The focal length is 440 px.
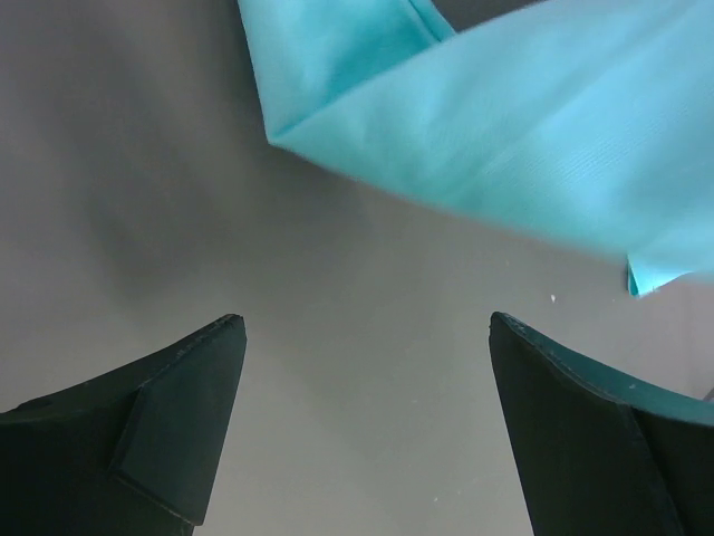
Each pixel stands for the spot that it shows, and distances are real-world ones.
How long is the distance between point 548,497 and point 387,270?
126mm

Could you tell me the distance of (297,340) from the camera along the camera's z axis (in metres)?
0.20

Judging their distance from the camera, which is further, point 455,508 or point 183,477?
point 455,508

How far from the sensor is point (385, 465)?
0.821 ft

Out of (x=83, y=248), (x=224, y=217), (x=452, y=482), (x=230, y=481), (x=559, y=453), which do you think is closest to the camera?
(x=559, y=453)

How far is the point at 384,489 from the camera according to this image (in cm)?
25.5

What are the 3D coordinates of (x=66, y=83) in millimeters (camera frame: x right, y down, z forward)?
(-90, -56, 131)

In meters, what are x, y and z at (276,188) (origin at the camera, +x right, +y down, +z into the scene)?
(-0.034, -0.032, 0.173)

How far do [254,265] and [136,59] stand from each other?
0.267 ft

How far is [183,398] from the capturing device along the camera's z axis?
101mm

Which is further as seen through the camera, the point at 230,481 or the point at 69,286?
the point at 230,481

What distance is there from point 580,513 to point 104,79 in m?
0.17

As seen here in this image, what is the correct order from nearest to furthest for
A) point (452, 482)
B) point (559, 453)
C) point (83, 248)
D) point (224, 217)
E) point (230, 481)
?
1. point (559, 453)
2. point (83, 248)
3. point (224, 217)
4. point (230, 481)
5. point (452, 482)

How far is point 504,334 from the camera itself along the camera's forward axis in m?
0.13

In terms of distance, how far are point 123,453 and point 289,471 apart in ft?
0.51

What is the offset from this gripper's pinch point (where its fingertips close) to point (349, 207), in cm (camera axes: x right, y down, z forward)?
(-0.7, -4.6, 4.3)

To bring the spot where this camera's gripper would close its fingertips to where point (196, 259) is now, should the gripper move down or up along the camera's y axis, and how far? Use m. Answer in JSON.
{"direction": "up", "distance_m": 0.023}

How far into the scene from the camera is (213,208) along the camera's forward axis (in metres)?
0.16

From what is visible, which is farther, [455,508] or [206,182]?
[455,508]

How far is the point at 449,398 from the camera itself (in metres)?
0.26

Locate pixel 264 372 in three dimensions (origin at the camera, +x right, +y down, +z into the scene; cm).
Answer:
(-4.3, 4.6, 19.3)

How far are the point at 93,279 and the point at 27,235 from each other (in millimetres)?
23

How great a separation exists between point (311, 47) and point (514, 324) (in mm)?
120

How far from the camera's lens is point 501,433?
30.1 cm

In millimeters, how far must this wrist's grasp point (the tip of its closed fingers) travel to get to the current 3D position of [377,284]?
63

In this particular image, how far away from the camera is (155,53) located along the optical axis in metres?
0.14

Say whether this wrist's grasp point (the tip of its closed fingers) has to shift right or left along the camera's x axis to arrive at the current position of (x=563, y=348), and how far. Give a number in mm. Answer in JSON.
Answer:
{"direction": "right", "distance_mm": 50}
